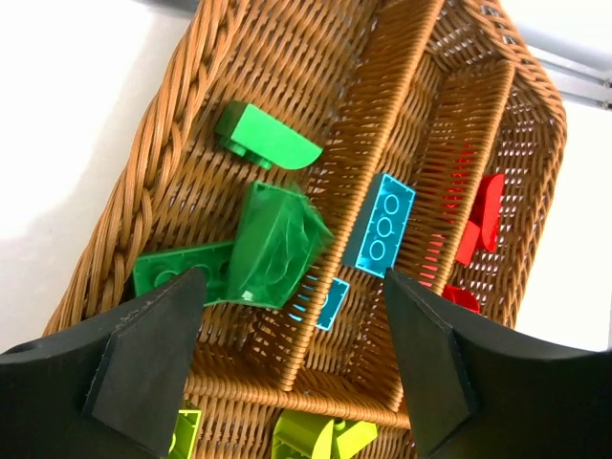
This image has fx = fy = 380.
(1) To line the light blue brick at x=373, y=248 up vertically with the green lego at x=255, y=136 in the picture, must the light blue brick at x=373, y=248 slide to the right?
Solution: no
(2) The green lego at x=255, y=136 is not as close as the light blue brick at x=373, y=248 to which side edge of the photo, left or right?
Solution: right
